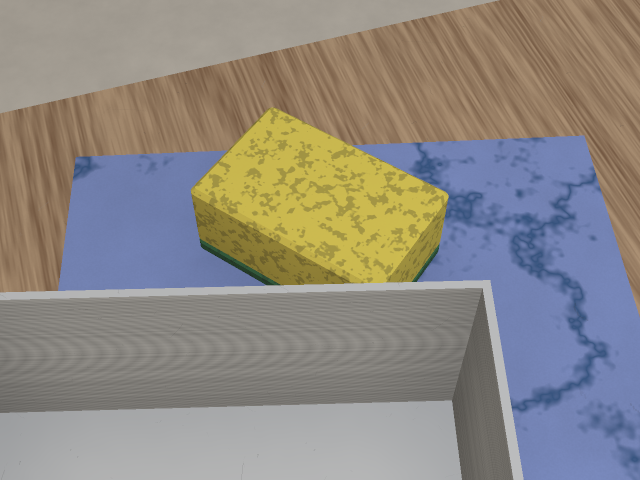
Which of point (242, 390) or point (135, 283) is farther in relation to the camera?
point (135, 283)

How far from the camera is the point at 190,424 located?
347mm

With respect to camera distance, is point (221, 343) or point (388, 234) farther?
point (388, 234)

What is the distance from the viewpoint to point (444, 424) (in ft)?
1.139

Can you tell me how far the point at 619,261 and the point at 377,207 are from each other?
116 millimetres

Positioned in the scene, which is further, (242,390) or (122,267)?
(122,267)

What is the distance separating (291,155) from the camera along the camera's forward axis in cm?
37.7

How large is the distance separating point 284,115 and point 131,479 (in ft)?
0.532

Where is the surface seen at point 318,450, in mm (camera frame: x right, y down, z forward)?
(-1, 79, 341)

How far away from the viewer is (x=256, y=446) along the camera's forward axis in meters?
0.342

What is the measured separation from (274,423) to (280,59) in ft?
0.677

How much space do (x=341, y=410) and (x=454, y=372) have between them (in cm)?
4.8

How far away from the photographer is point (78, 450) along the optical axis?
1.118 feet

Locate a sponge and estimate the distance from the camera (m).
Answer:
(315, 209), 0.360 m

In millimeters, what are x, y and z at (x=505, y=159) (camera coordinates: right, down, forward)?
(88, -38, 429)

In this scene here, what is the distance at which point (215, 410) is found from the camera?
1.150ft

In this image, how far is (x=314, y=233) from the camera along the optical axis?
0.353 m

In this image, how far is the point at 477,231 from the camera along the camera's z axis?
405mm
